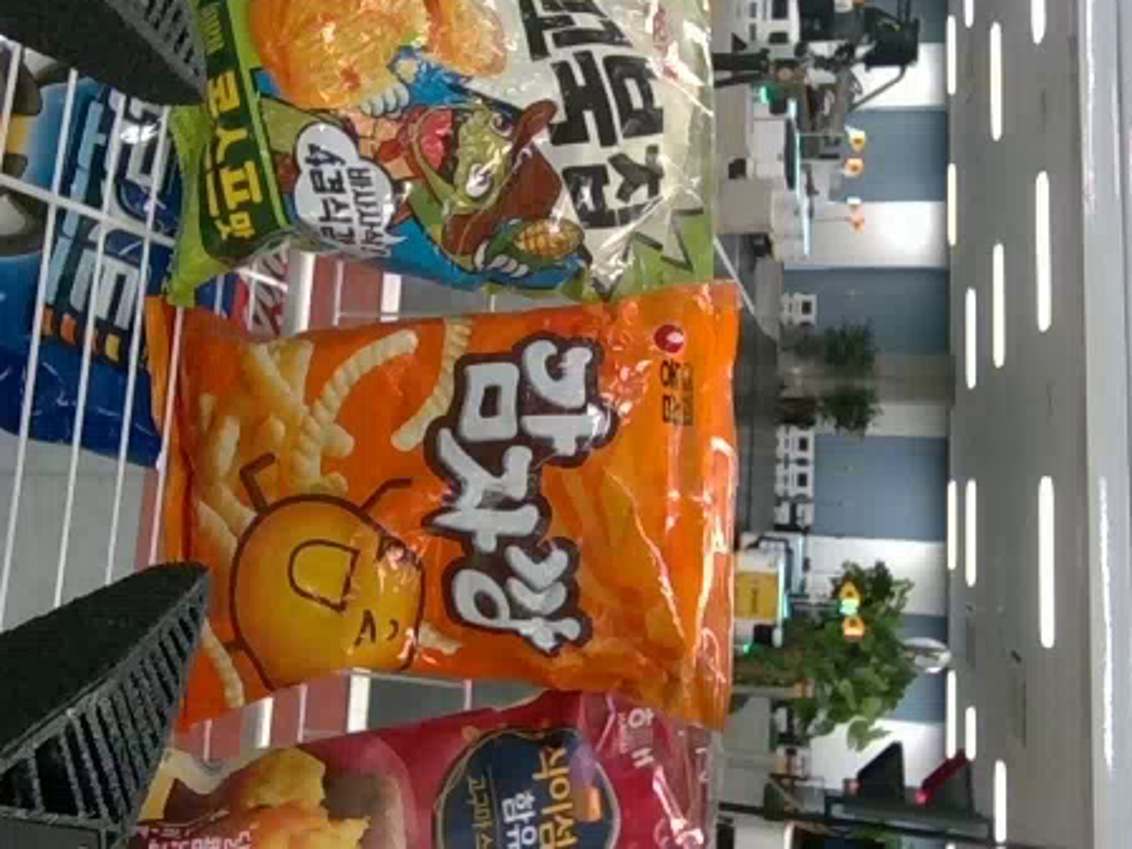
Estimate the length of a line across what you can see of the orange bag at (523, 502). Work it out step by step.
Actual size ≈ 21.6 cm
Endpoints: (170, 497), (732, 505)
Apparent size = sqrt((732 - 170)^2 + (505 - 497)^2) = 562 px
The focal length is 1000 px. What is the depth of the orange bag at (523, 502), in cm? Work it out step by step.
Depth = focal length * actual size / apparent size = 1000 * 21.6 / 562 = 38.4 cm
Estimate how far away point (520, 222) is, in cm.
39.3
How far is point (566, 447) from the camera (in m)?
0.358
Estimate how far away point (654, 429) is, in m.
0.368
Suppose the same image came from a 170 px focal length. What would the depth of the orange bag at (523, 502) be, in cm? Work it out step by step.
Depth = focal length * actual size / apparent size = 170 * 21.6 / 562 = 6.5 cm
